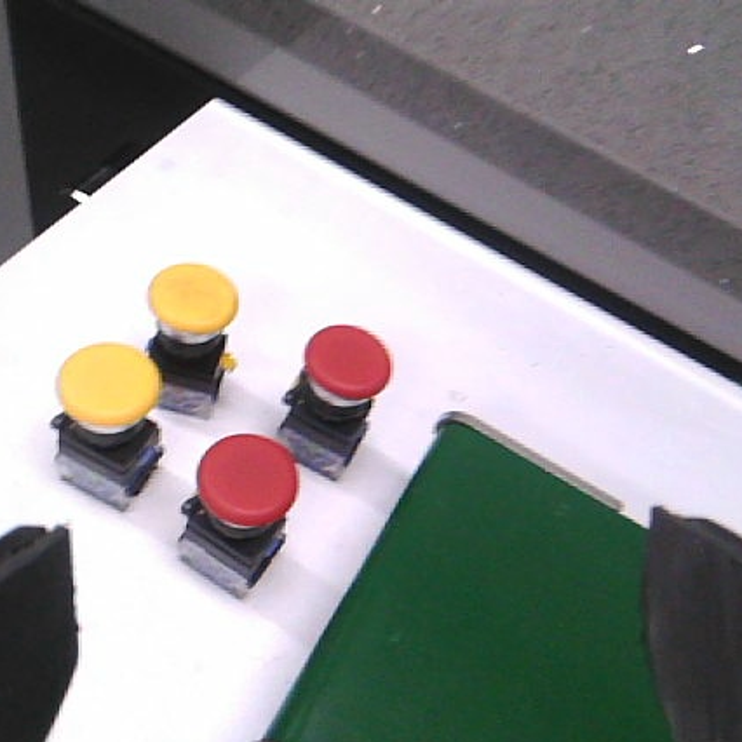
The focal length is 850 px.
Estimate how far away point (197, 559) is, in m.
0.352
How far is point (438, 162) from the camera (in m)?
0.512
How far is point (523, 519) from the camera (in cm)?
33.7
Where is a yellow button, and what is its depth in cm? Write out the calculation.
Position in the image: (192, 296)
Edges: (148, 298), (237, 298)
Apparent size = 237 − 148 = 89 px
Real size ≈ 3.6 cm
Distance = focal length × real size / apparent size = 850 × 3.6 / 89 = 34.4 cm
